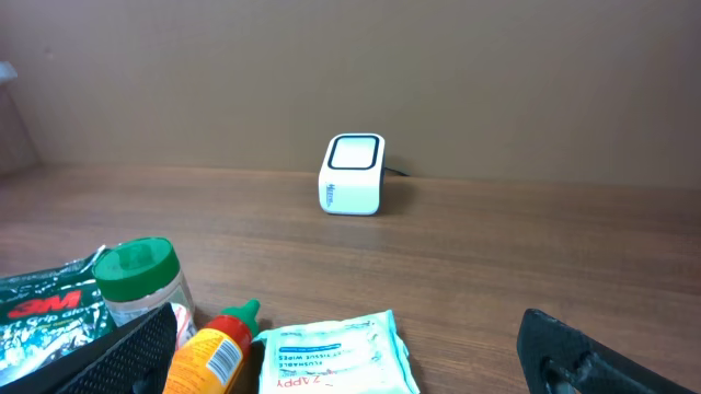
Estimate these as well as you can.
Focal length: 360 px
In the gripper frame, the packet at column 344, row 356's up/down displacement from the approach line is 15.5 centimetres down.
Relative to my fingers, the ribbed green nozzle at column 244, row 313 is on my left.
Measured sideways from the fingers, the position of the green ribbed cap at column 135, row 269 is 18.0 centimetres to the left.
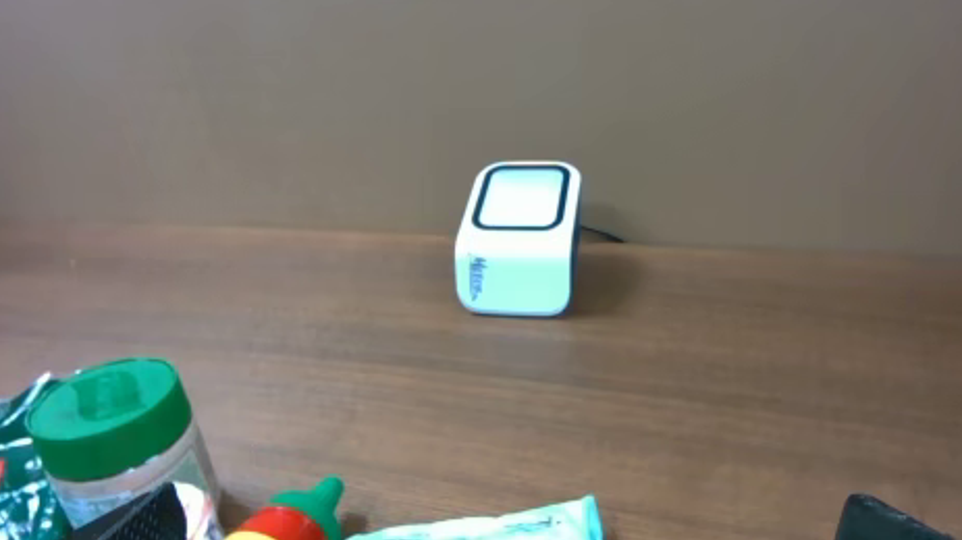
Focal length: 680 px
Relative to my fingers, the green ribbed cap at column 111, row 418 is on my left.
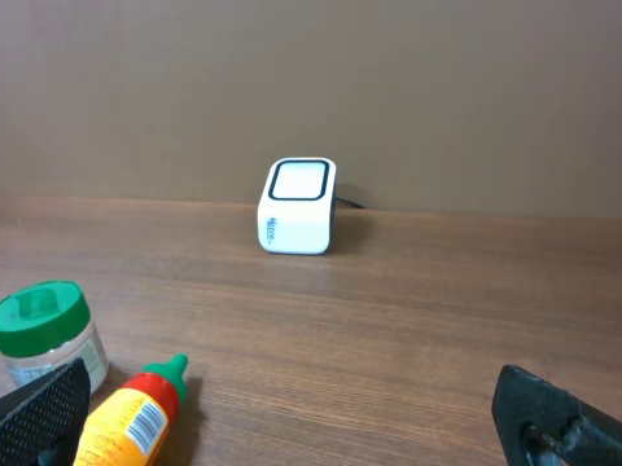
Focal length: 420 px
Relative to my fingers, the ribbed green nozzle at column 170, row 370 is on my left.
